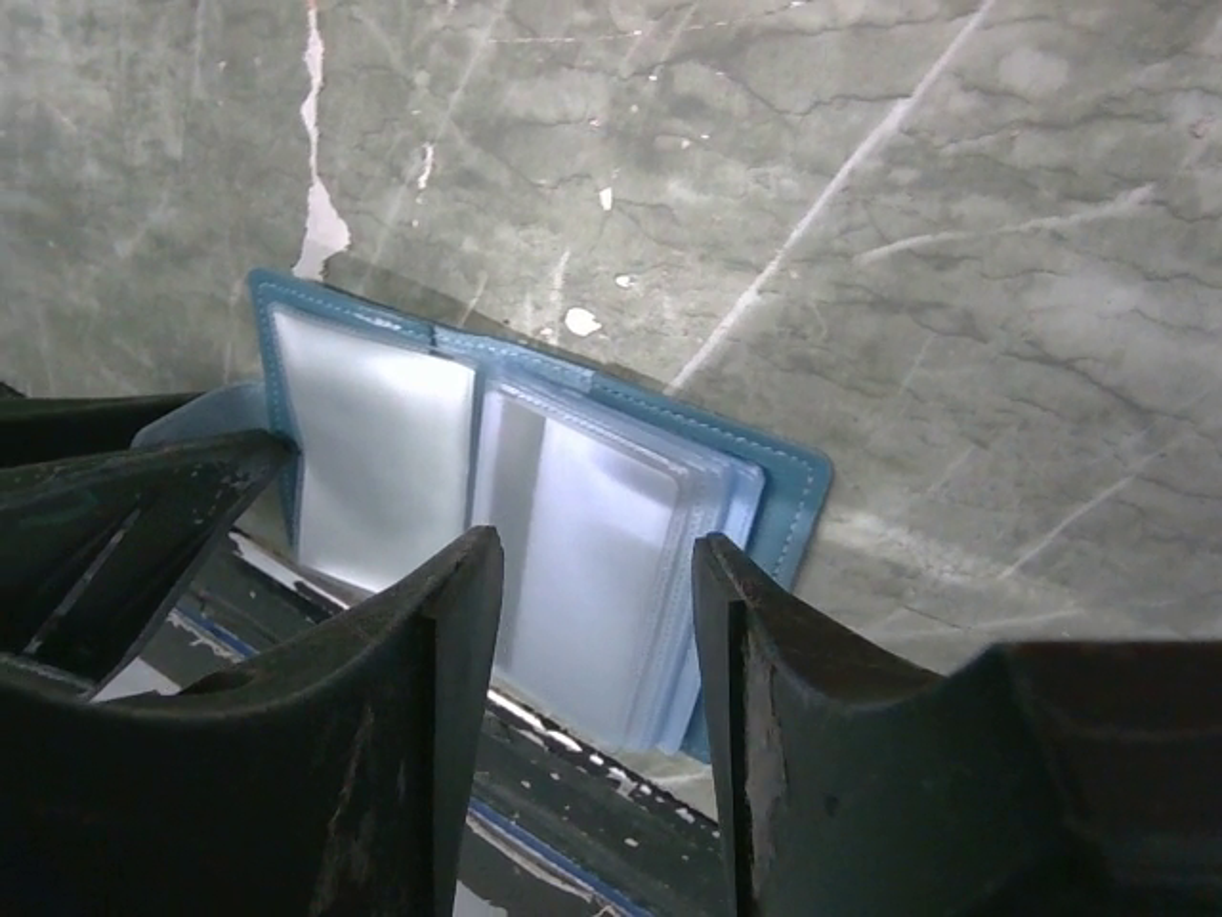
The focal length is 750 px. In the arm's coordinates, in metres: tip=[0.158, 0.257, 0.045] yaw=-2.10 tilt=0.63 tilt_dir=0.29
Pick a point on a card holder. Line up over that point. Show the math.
Card holder: pixel (583, 419)
Going straight down, the gripper lands at: (674, 473)
Error right in the image: about -0.023 m
Error up in the image: about 0.008 m
Image right, in the arm's axes = (cos(yaw), sin(yaw)) = (cos(-2.10), sin(-2.10)) = (-0.505, -0.863)
Image up, in the arm's axes = (-sin(yaw), cos(yaw)) = (0.863, -0.505)
Move = error right * image right + error up * image up = -0.023 * (-0.505, -0.863) + 0.008 * (0.863, -0.505) = (0.019, 0.016) m
Target = tip + move = (0.158, 0.257) + (0.019, 0.016) = (0.177, 0.273) m
Length of the move = sqrt(0.019^2 + 0.016^2) = 0.025 m
Lined up before moving (within 0.02 m)? 0.025 >= 0.02, so no
